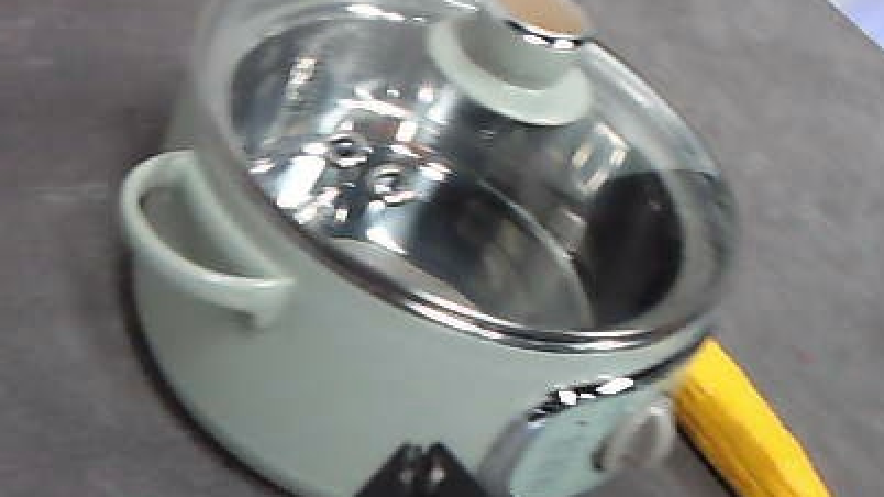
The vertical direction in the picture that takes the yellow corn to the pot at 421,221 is up.
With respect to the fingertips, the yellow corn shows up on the right side of the frame.
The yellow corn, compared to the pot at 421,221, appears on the right side in the image.
